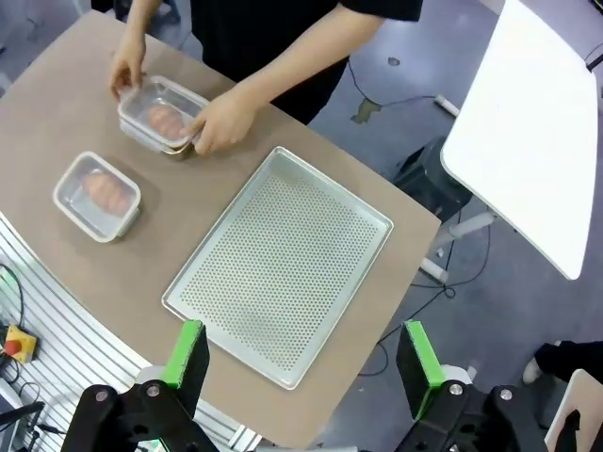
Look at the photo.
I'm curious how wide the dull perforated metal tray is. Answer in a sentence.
The real-world width of the dull perforated metal tray is close to 308 mm.
